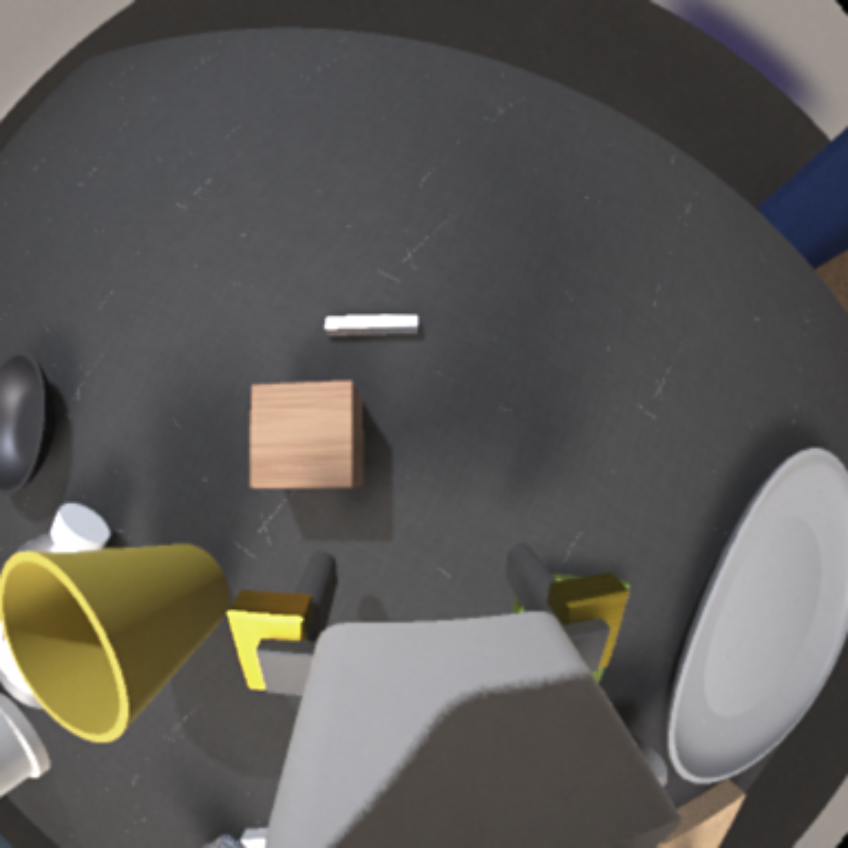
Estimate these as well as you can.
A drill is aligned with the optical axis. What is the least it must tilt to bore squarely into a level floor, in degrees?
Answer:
8 degrees
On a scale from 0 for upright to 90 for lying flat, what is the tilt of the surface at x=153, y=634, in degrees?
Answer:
6 degrees
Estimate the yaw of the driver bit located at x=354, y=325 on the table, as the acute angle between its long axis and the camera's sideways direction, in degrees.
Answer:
1 degree
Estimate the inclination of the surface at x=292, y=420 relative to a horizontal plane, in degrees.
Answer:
0 degrees
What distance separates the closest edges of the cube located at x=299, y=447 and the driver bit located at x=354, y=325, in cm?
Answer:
3.2 cm
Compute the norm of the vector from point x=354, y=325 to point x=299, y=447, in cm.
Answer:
6.9 cm
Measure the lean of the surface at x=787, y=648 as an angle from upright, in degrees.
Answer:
90 degrees
